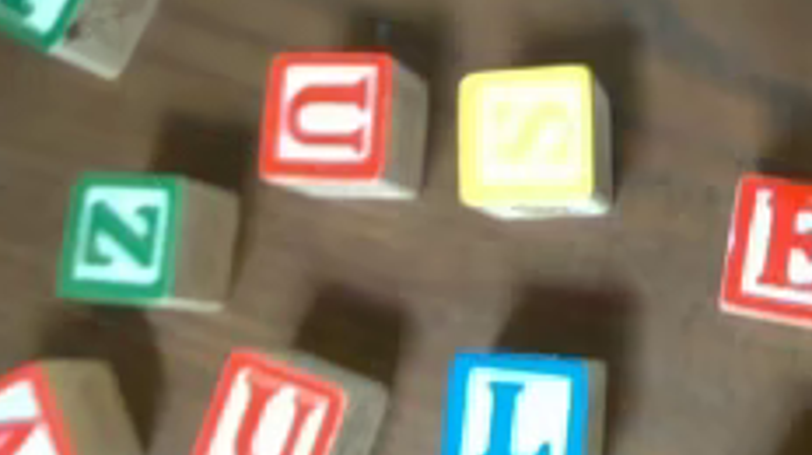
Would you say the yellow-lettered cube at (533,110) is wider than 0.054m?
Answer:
no
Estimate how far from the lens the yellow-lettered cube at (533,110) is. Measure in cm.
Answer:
25.5cm
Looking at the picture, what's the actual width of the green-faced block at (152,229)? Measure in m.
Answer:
0.039m
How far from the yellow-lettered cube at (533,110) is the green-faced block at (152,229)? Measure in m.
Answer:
0.095m
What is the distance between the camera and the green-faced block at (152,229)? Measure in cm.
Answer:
26.8cm
